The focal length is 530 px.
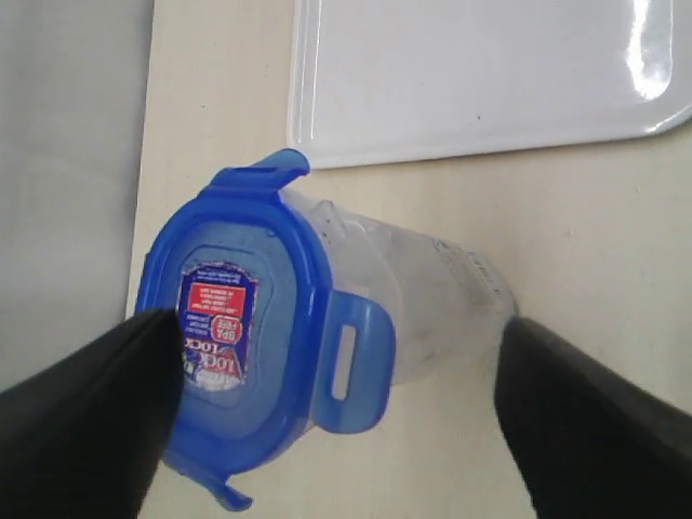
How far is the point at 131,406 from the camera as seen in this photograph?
0.089m

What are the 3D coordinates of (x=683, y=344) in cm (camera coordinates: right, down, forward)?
(14.9, 4.8, 23.6)

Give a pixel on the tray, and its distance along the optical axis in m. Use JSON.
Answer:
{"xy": [476, 76], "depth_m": 0.308}

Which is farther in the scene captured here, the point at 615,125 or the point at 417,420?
the point at 417,420

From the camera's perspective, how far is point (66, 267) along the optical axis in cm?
47.2

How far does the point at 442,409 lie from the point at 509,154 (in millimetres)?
147

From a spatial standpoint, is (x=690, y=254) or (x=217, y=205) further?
(x=690, y=254)

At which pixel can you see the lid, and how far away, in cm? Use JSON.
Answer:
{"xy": [243, 336], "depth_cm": 15.3}

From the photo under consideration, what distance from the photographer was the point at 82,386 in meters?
0.077

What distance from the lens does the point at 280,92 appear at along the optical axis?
1.351ft

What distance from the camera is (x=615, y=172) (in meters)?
0.259

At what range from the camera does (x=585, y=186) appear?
0.267 m

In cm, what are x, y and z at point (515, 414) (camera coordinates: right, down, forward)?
(3.4, 3.6, 10.7)

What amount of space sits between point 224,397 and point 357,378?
0.045m

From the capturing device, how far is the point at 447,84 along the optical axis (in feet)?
1.050

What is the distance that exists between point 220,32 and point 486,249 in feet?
1.024

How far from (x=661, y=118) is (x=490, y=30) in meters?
0.106

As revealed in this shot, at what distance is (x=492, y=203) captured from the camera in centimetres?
29.6

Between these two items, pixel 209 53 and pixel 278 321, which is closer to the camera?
pixel 278 321
